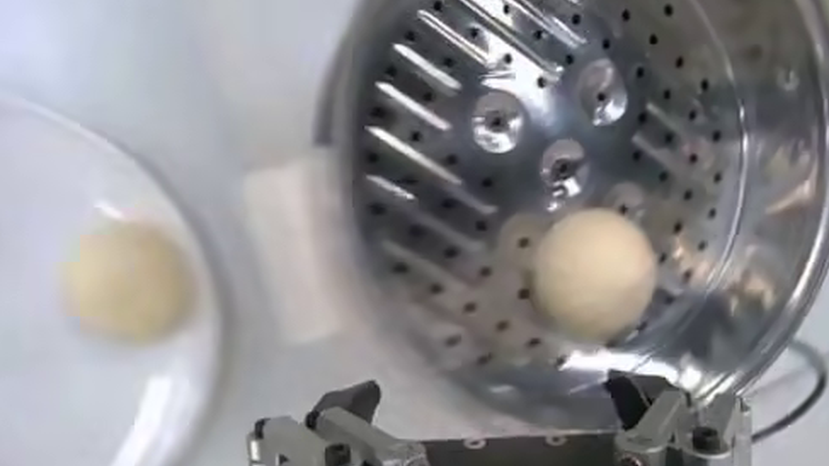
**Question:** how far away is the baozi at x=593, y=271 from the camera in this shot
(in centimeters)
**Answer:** About 31.8 centimeters.

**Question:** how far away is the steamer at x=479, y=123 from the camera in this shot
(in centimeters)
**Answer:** About 32.9 centimeters.

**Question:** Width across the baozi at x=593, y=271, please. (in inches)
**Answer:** My estimate is 2.9 inches.

